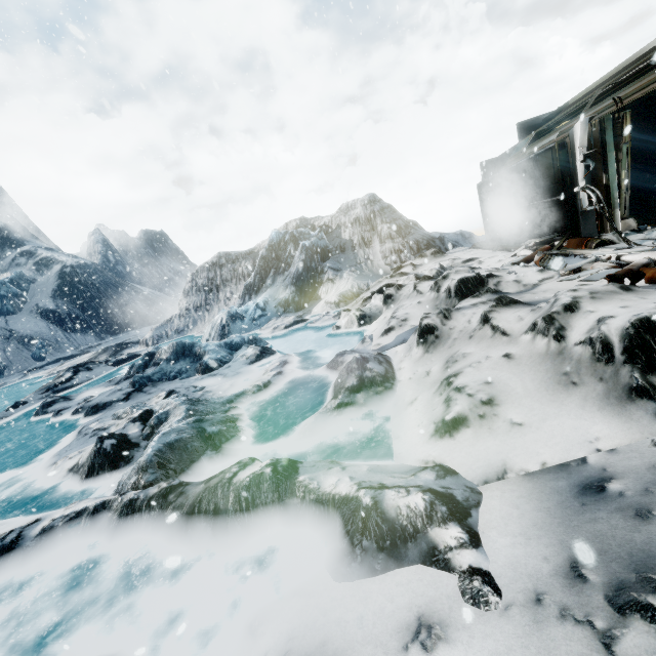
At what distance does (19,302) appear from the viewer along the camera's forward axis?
37.0m

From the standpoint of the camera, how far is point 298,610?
2.81m

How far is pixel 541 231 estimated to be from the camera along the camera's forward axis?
35.4 ft

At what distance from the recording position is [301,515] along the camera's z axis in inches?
149

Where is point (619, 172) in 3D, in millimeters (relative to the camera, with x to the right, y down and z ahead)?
(6578, -3503, 7398)

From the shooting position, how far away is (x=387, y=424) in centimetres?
519

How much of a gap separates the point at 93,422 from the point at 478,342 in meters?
9.64

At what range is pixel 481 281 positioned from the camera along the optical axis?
26.2 feet

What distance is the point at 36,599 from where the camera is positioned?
3918 mm

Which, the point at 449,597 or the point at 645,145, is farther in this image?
the point at 645,145

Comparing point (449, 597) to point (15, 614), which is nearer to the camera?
point (449, 597)

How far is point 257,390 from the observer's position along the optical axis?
7879 mm

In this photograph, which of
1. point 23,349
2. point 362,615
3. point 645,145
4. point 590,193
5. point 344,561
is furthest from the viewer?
point 23,349

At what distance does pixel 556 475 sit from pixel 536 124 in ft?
57.2

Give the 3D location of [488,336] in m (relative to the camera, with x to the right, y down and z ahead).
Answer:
(2.58, 0.14, 5.27)

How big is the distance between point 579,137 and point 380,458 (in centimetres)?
796

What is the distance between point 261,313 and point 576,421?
15.9 meters

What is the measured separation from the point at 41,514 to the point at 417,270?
1405 centimetres

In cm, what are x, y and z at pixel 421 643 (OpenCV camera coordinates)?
(61, 206, 214)

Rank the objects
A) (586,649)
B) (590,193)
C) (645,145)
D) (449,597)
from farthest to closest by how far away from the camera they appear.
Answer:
(645,145) > (590,193) > (449,597) > (586,649)

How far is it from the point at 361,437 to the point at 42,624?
4239 millimetres

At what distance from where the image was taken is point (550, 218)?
10055 millimetres

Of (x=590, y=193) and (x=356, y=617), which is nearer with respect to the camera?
(x=356, y=617)
